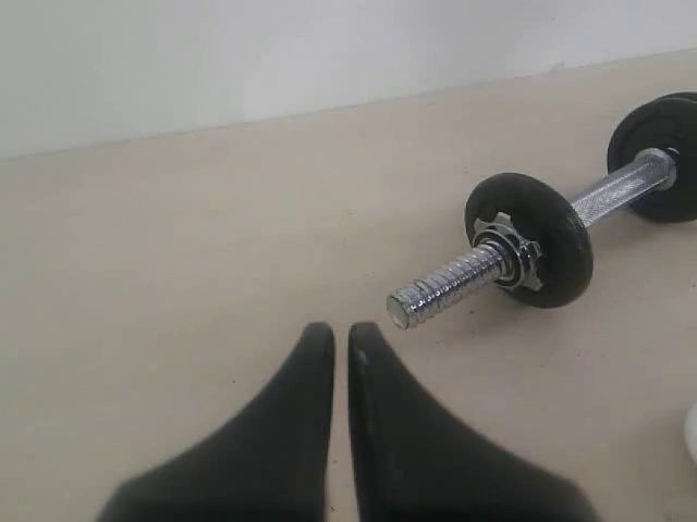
Who's closer to the camera, the spot at (x=670, y=222) or the spot at (x=82, y=426)?
the spot at (x=82, y=426)
For this image, determine the depth of the spot at (x=308, y=24).
about 23.2 inches
Depth reading at the spot at (x=258, y=102)?
about 25.0 inches
